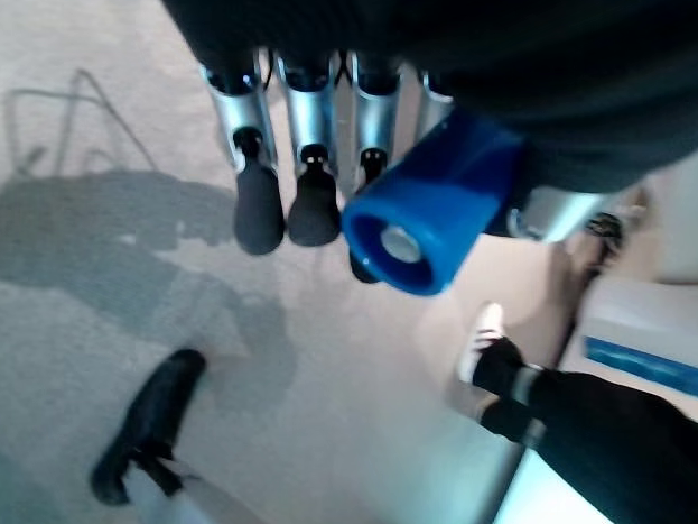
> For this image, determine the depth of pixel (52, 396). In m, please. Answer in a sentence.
The distance between the lens and pixel (52, 396) is 0.394 m.
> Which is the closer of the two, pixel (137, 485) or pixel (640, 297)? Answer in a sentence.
Of pixel (640, 297) and pixel (137, 485), the one nearer the lens is pixel (640, 297).
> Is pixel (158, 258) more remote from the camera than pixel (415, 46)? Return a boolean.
true
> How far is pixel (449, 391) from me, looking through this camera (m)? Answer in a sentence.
Pixel (449, 391) has a depth from the camera of 1.072 m.
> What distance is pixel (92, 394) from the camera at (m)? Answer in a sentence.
Pixel (92, 394) has a depth from the camera of 0.421 m.
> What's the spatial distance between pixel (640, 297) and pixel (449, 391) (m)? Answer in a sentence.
The distance separating pixel (640, 297) and pixel (449, 391) is roughly 0.847 m.
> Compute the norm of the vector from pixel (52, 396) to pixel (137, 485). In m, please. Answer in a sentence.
A string stretched from pixel (52, 396) to pixel (137, 485) would measure 0.138 m.
